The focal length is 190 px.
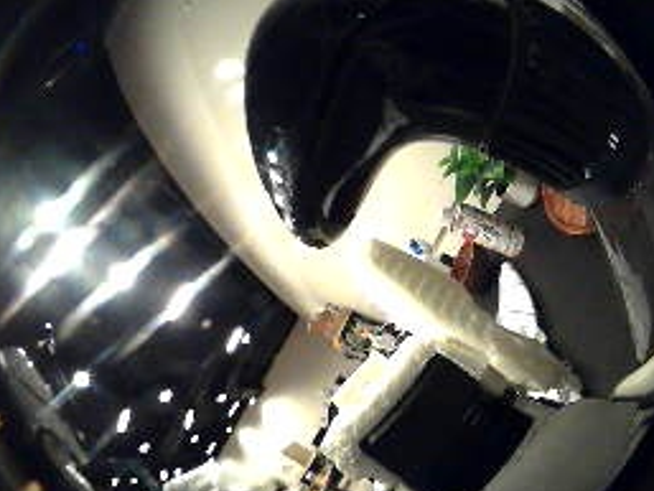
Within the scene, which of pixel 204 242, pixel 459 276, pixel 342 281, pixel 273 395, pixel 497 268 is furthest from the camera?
pixel 273 395

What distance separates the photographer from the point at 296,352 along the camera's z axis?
17.643 feet

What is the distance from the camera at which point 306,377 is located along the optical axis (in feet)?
15.52

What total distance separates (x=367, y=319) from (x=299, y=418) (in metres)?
4.20

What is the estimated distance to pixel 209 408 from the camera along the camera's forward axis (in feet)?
10.90

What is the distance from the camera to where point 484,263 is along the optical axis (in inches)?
16.71

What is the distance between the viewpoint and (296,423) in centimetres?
383.9

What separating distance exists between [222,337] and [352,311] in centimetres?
316.0

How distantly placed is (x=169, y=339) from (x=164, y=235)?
72.54 inches

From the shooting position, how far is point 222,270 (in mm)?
3610

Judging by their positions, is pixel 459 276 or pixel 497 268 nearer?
pixel 497 268

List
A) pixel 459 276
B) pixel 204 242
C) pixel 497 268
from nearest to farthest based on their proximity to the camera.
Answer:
pixel 497 268 < pixel 459 276 < pixel 204 242

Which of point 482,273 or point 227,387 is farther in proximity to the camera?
point 227,387

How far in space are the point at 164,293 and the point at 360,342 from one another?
321.0cm

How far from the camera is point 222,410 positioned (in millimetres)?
3648

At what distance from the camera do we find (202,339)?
127.63 inches

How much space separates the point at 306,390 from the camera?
4.46 m

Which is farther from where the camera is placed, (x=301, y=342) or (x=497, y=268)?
(x=301, y=342)

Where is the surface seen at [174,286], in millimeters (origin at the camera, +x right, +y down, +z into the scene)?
(-2629, 654, 2755)

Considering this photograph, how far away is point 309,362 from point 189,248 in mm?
4359

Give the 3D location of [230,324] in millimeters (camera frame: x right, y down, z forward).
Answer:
(-2183, 1729, 3865)

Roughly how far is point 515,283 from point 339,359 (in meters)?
5.52

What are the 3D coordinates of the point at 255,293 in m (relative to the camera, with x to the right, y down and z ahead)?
(-1.737, 1.153, 4.462)
